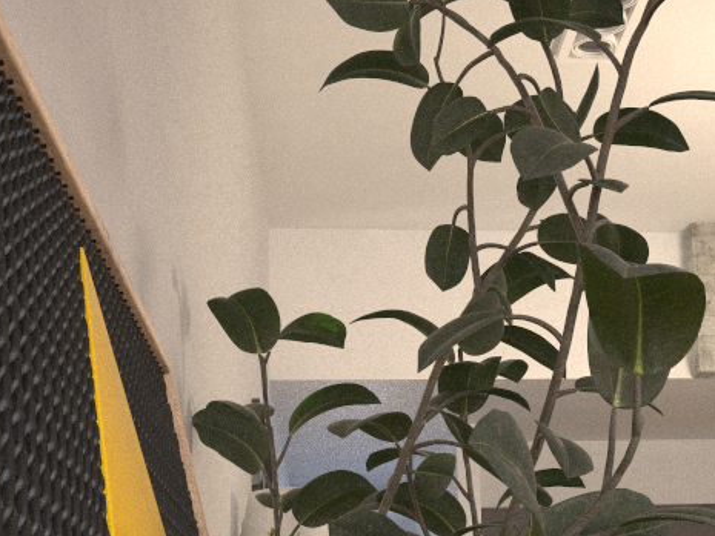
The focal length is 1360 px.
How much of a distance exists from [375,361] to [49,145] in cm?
607

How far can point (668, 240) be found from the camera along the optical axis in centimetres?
741

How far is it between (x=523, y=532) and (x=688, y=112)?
4.66 metres

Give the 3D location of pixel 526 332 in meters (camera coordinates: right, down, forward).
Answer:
(0.29, 0.11, 2.32)

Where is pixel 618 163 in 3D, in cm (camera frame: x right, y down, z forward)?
(124, -50, 647)

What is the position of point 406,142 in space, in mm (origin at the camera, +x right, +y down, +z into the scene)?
(227, -560, 6248)

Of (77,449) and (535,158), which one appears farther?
(535,158)

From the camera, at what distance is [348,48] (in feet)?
17.7

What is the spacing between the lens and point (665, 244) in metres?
7.40

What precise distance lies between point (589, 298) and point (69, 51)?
26.7 inches

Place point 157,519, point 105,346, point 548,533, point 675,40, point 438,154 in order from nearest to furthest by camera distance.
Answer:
point 105,346 → point 157,519 → point 548,533 → point 438,154 → point 675,40

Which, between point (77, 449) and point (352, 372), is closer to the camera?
point (77, 449)

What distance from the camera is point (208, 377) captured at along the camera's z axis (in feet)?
11.2

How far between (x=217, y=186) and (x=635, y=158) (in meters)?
3.07

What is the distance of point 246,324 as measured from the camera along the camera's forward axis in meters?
2.90

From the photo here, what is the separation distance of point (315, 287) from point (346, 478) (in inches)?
179

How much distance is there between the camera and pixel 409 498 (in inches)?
100

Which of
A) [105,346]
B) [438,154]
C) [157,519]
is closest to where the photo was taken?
[105,346]

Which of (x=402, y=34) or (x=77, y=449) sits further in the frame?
(x=402, y=34)

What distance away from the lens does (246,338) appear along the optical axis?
9.58 ft

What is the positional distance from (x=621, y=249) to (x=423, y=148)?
352 mm

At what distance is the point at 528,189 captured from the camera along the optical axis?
2069 mm

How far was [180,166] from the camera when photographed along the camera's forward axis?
2879 mm
